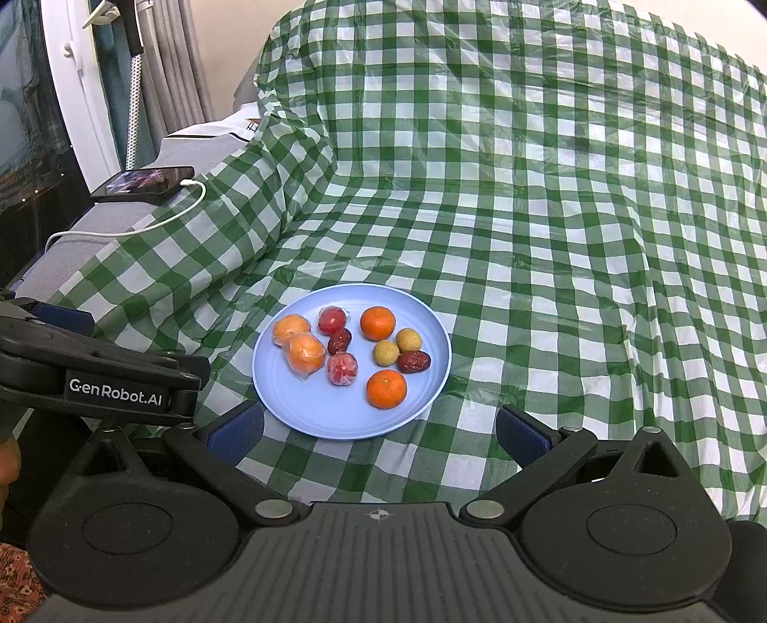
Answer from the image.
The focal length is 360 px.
Q1. Does the green-checked cloth at (555, 171) come after or before the image centre in a left-to-right scan?
A1. After.

Q2. To tow the green-checked cloth at (555, 171) toward the nearer side edge of the picture, do you pull it right?
A2. Yes.

